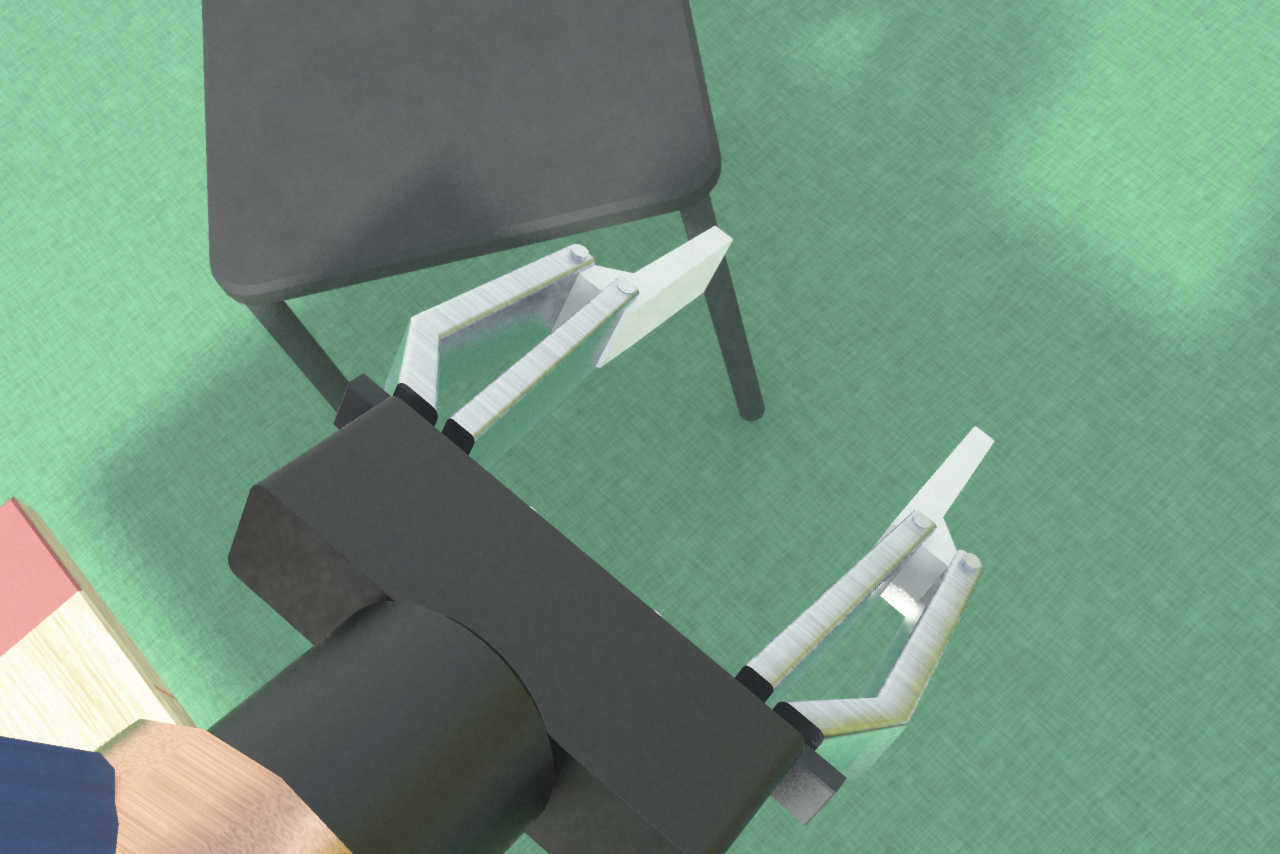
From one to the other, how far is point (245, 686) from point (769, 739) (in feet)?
4.694

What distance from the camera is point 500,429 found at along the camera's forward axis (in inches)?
13.74

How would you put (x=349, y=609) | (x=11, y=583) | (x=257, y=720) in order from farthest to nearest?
(x=11, y=583) > (x=349, y=609) > (x=257, y=720)

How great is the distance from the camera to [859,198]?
5.779ft

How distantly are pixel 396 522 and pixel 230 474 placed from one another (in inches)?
59.51

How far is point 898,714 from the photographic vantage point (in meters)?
0.328

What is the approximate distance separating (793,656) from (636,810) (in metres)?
0.057

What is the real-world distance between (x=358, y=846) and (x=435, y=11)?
1.223m

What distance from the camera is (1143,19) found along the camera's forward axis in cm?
179.1

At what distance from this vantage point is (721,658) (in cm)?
157.1

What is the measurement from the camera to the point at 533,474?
1693 millimetres

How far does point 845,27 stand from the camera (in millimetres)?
1862

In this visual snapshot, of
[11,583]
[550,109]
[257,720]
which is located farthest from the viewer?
[550,109]

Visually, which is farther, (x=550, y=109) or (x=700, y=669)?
(x=550, y=109)

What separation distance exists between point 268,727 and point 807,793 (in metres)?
0.116

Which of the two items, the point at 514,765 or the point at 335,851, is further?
the point at 514,765

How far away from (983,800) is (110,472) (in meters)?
1.028

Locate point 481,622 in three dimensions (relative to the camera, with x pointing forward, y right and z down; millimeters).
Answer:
(300, -30, 38)

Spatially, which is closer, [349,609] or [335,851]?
[335,851]

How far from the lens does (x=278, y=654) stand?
65.37 inches

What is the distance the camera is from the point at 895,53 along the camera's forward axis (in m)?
1.834

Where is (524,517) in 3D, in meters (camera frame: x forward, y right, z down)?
(0.323, -0.024, 0.019)

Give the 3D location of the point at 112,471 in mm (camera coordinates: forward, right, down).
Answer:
(1792, -604, 51)
